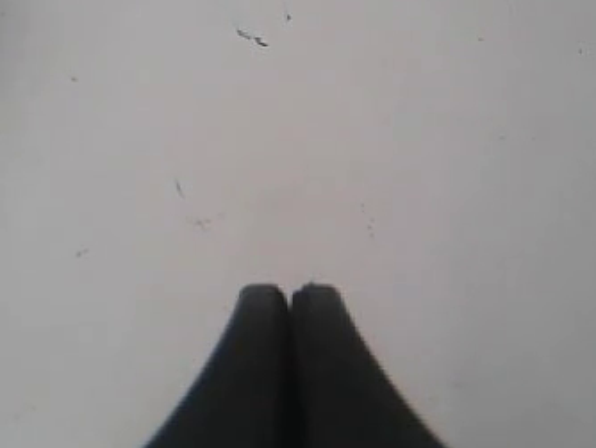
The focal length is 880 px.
> For this image, is the camera closer to the spot at pixel (536, 291) or not, when compared with the spot at pixel (477, 93)? Answer yes or no.
yes
> Is the spot at pixel (338, 188) less than 20 centimeters out from the lens? Answer yes or no.
no
> Roughly how far is the spot at pixel (491, 350) from the spot at pixel (338, 188) in the actual scene? Use a full sentence.
Going straight from the spot at pixel (491, 350) to the spot at pixel (338, 188) covers 6.7 centimeters.
> Estimate the real-world distance between the spot at pixel (564, 134) and the spot at pixel (115, 125). Use a full sentence.
Between the spot at pixel (564, 134) and the spot at pixel (115, 125), the distance is 14.6 centimeters.
> which of the spot at pixel (361, 63) and the spot at pixel (491, 350) does the camera see from farther away
Use a full sentence.
For the spot at pixel (361, 63) versus the spot at pixel (491, 350), the deeper object is the spot at pixel (361, 63).
> what is distance between the spot at pixel (536, 291) and the spot at pixel (477, 93)
Use a full sentence.
The spot at pixel (536, 291) and the spot at pixel (477, 93) sit about 7.6 centimeters from each other.
> depth of the spot at pixel (115, 125)
Tell me briefly.
The spot at pixel (115, 125) sits 29.1 centimeters from the camera.
